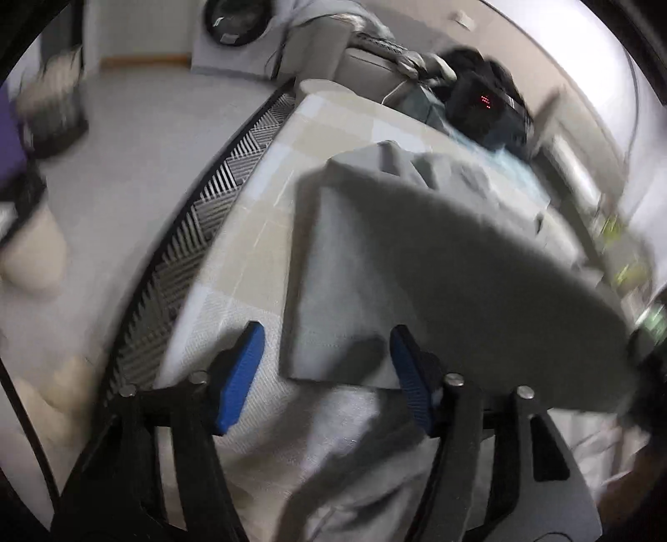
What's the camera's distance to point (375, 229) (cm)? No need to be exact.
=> approx. 16 cm
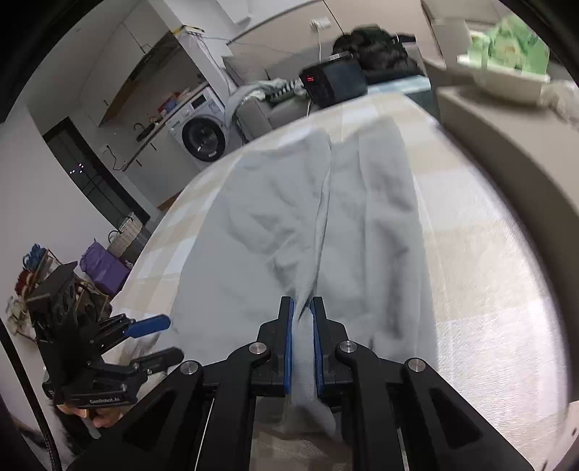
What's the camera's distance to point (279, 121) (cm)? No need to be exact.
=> approx. 157 cm
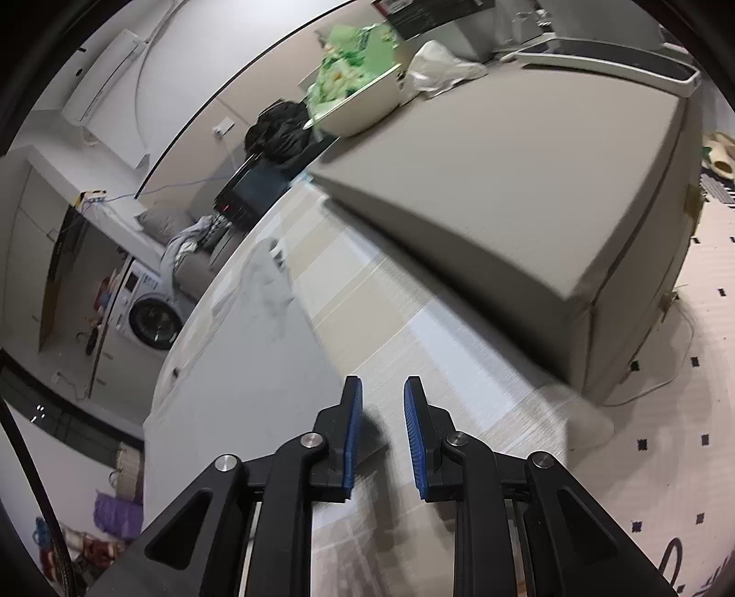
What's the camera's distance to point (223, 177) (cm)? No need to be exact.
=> approx. 191 cm
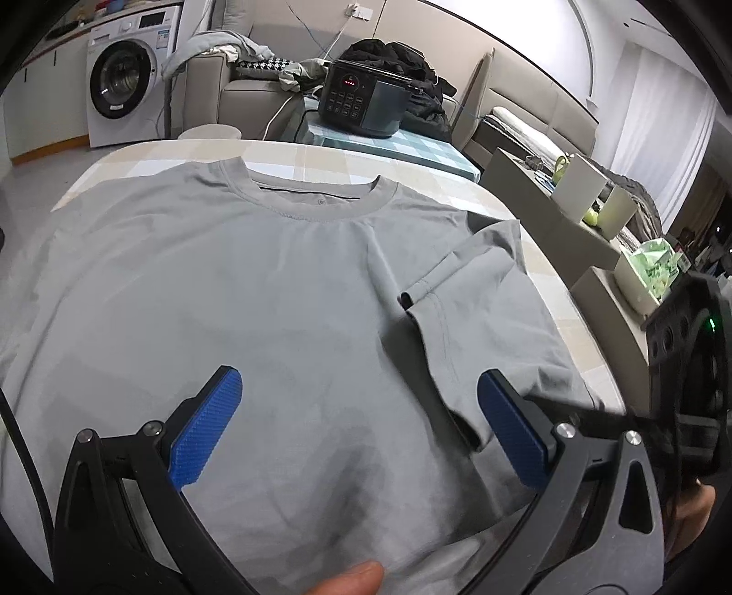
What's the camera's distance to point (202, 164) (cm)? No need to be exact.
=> approx. 29 cm
